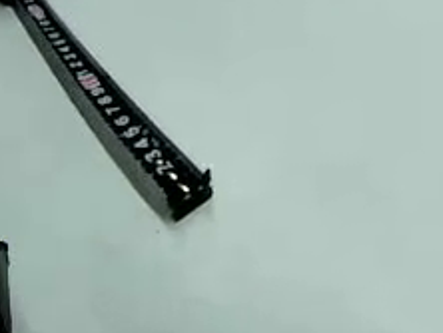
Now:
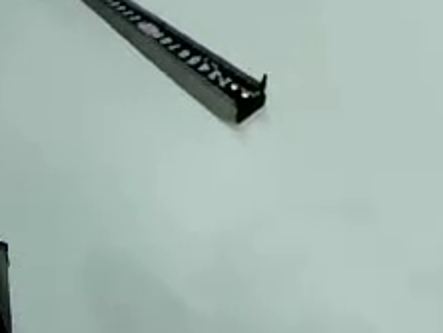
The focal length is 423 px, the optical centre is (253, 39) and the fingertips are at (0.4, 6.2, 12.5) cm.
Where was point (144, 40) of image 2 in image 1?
[83, 93]
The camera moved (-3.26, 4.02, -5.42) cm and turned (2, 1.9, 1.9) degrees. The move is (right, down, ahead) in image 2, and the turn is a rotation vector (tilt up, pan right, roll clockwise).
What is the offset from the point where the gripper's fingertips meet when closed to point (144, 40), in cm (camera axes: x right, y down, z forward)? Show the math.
Match in image 1: (83, 93)
Lens distortion: too large to triangulate
Depth by eye ~ 28.5 cm
Right of the camera ~ -7.5 cm
Down from the camera ~ 0.1 cm
Offset = (right, down, depth) - fingertips = (-7.5, 0.1, 28.5) - (0.4, 6.2, 12.5) = (-7.9, -6.1, 16.0) cm
Is that point where the fingertips would close? no
